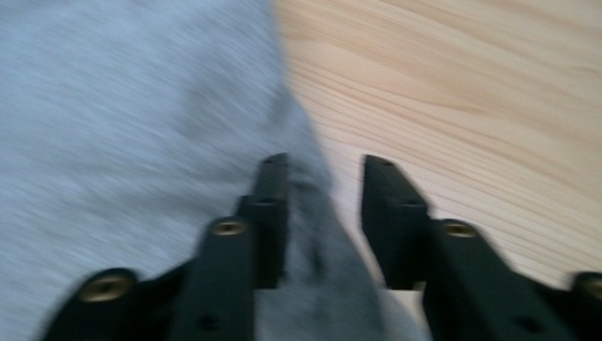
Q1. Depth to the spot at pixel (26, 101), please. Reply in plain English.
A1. Close to 173 mm.

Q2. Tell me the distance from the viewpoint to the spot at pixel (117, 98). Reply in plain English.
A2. Its depth is about 178 mm.

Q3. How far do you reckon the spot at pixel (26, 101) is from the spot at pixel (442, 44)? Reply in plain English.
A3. It comes to 247 mm.

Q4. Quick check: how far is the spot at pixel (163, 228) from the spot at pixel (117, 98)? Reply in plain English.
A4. 88 mm

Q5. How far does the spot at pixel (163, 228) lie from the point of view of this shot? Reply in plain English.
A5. Close to 143 mm.

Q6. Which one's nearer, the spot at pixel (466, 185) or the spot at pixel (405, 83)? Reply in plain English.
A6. Closer: the spot at pixel (466, 185)

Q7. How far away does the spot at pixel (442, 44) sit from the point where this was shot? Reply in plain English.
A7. Somewhere near 191 mm.

